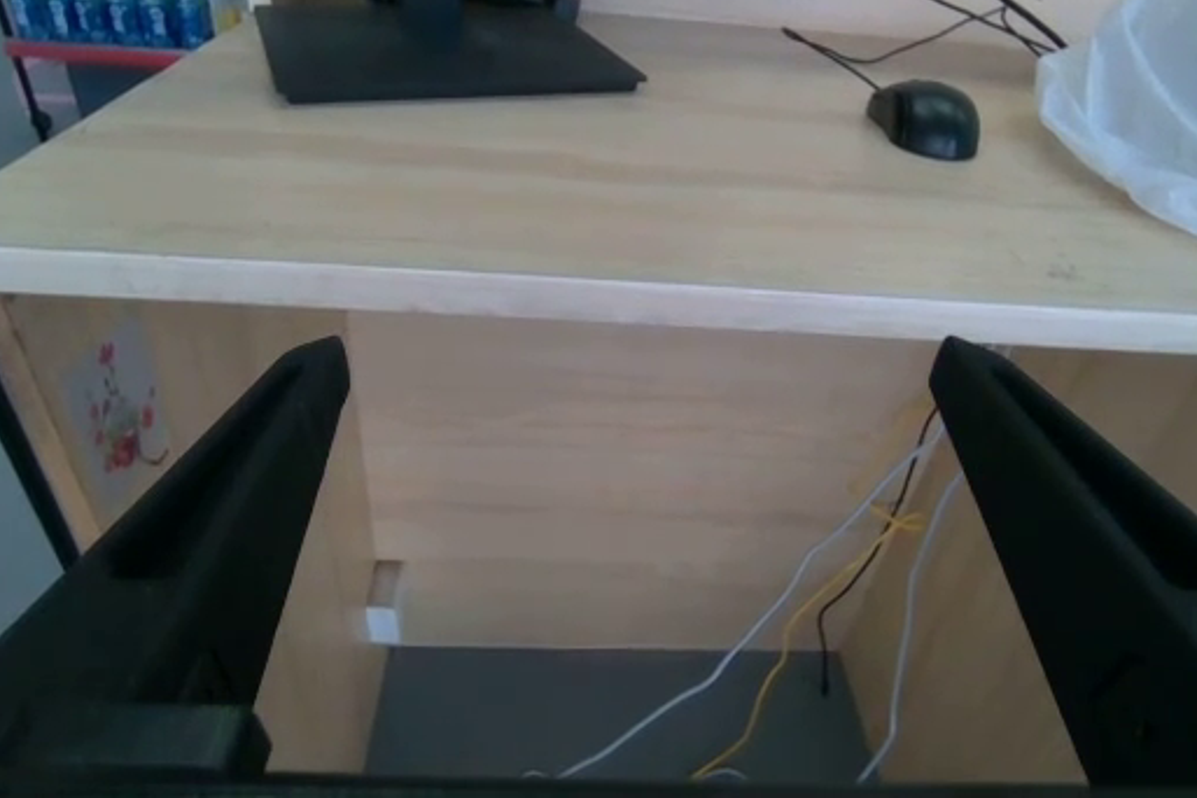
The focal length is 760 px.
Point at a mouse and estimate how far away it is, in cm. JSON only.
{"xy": [925, 113], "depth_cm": 42.4}
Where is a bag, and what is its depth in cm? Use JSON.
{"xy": [1188, 101], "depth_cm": 36.4}
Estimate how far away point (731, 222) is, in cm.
33.9
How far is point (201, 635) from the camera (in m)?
0.079
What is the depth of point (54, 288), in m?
0.314
